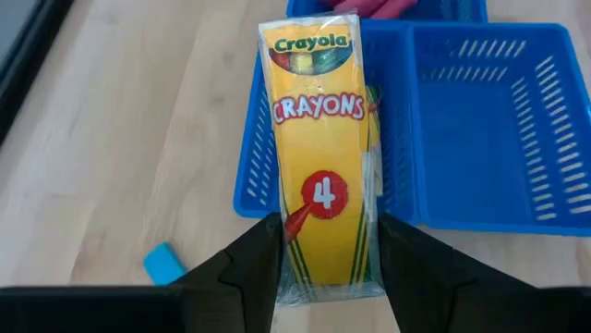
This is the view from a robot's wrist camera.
Q: How much lateral travel brings the tool tip in line with the crayon packet @ (319,158)?
A: 0.003 meters to the left
Q: Would the jaws have to travel up or down in the wrist-cam image to be aimed directly at the crayon packet @ (319,158)?
A: Up
